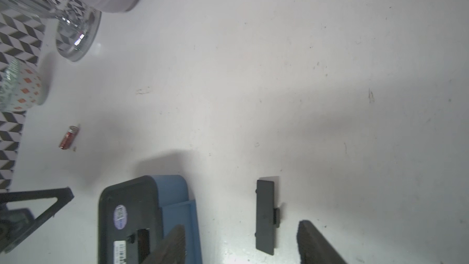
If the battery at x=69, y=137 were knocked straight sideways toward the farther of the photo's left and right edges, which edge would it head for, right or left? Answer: right
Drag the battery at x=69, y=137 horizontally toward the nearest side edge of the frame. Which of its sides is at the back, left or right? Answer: right
